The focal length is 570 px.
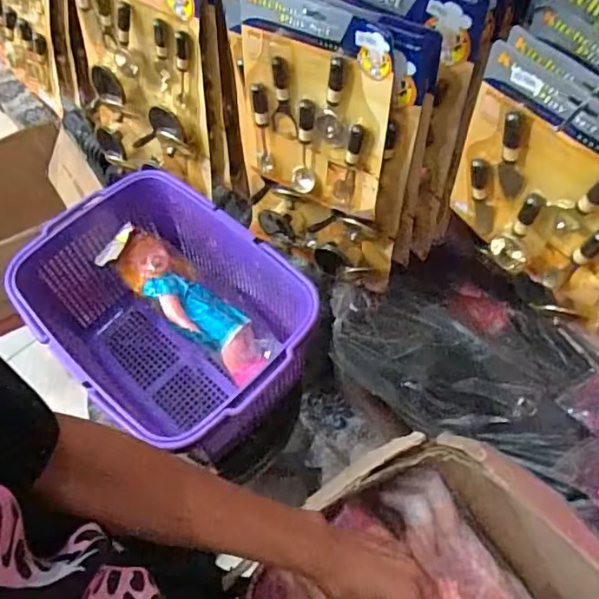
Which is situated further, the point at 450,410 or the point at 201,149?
the point at 450,410

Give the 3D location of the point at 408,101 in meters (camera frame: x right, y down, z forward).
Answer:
(0.126, -0.229, 0.636)

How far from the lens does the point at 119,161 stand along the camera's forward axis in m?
1.07

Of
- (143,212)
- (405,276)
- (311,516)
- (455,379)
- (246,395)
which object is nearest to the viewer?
(311,516)

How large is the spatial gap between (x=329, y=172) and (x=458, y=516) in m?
0.47

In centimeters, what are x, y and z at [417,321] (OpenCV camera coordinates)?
(22.4, 4.0, 107.1)

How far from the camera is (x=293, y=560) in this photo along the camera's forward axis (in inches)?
20.38

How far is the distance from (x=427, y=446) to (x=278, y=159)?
1.429 ft

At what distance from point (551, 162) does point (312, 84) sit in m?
0.30

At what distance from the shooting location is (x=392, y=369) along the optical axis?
1.13m

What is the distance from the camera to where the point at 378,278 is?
944 mm

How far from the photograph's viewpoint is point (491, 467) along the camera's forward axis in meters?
0.61

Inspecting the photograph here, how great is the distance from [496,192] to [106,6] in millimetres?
666

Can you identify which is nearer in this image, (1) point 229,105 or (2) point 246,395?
(2) point 246,395

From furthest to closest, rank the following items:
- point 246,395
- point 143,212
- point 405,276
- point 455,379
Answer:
1. point 405,276
2. point 455,379
3. point 143,212
4. point 246,395

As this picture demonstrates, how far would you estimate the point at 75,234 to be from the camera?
893mm

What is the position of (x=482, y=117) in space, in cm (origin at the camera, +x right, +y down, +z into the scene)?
(19.7, -19.6, 59.3)

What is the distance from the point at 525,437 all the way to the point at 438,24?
2.400 ft

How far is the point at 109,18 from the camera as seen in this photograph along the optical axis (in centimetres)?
88.2

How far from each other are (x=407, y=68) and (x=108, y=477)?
49.6 cm

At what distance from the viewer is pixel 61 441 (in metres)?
0.45

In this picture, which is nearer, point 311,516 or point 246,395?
point 311,516

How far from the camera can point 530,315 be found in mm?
1119
